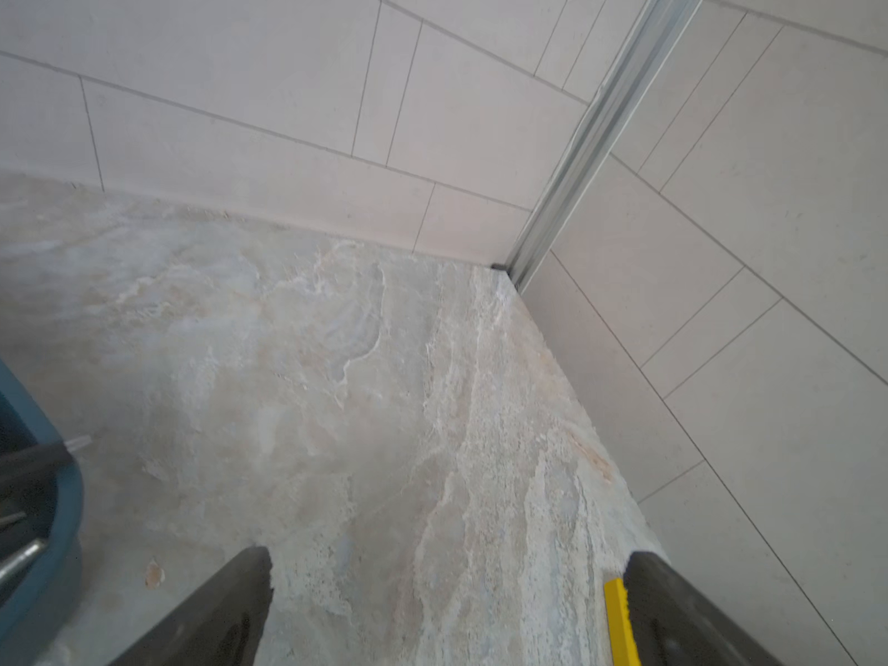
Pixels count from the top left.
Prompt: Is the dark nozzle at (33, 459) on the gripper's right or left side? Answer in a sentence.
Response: Relative to the gripper, the dark nozzle at (33, 459) is on the left.

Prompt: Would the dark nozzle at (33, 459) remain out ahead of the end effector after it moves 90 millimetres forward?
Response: No

